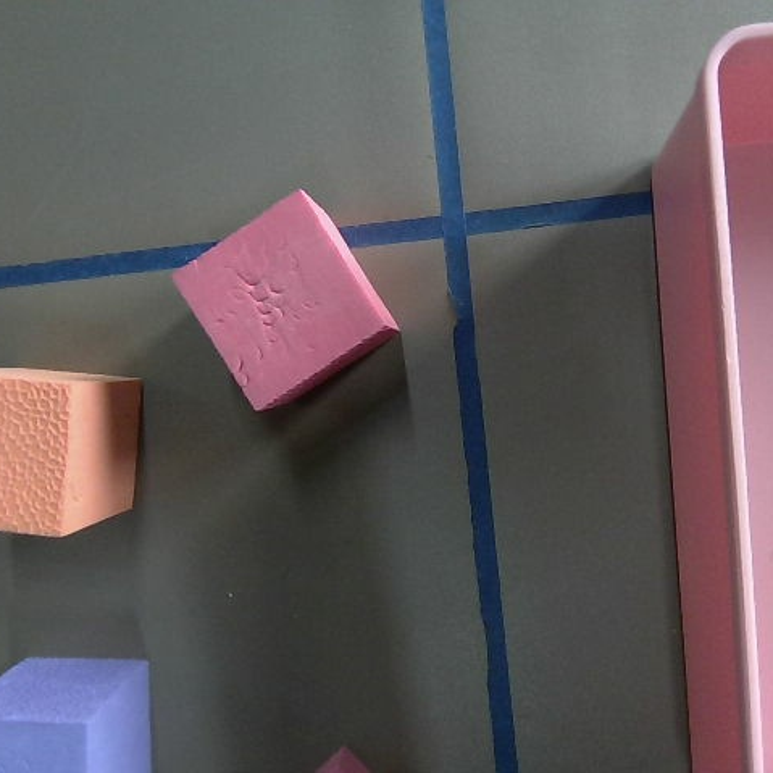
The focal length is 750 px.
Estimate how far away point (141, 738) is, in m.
0.341
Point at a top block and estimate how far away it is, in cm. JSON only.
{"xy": [291, 312], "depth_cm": 28.1}
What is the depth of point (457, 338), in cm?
33.4
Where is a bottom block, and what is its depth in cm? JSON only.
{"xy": [50, 715], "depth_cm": 29.8}
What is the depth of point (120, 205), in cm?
34.2
